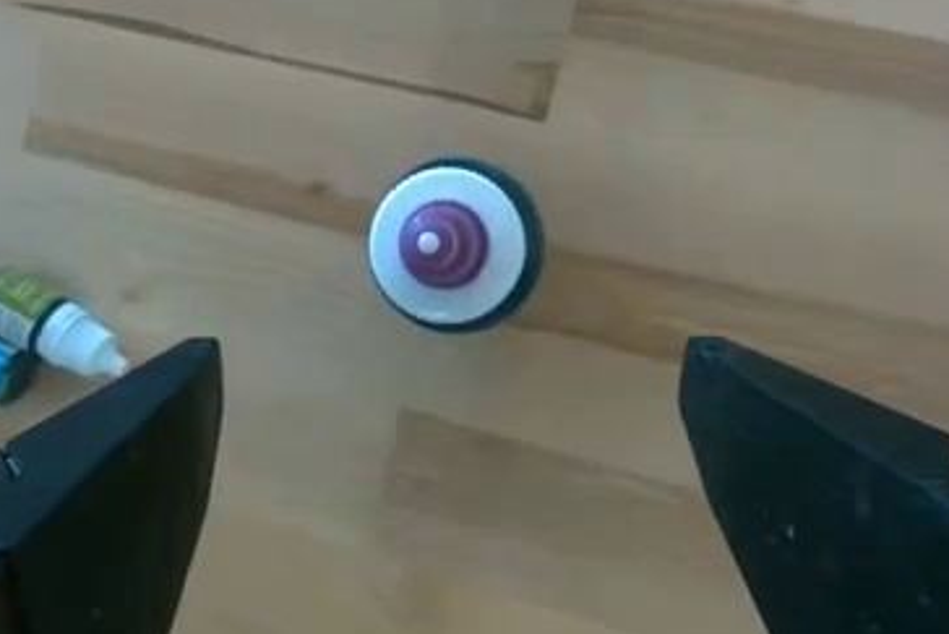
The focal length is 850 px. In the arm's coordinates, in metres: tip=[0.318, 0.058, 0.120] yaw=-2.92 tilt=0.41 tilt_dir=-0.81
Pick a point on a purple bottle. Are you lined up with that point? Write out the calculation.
Purple bottle: at (452, 243)
Spot straight below the gripper: (535, 305)
Gap right in the picture ≈ -0.008 m
Gap up in the picture ≈ 0.018 m
Picture right, in the arm's axes = (cos(yaw), sin(yaw)) = (cos(-2.92), sin(-2.92)) = (-0.976, -0.220)
Picture up, in the arm's axes = (-sin(yaw), cos(yaw)) = (0.220, -0.976)
Move = gap right × picture right + gap up × picture up = -0.008 × (-0.976, -0.220) + 0.018 × (0.220, -0.976) = (0.012, -0.016) m
New position = tip + move = (0.318, 0.058) + (0.012, -0.016) = (0.330, 0.042) m
Distance to move = √(0.012² + (-0.016)²) = 0.02000 m
Lined up (within 0.02 m)? 0.02000 ≥ 0.02, so no
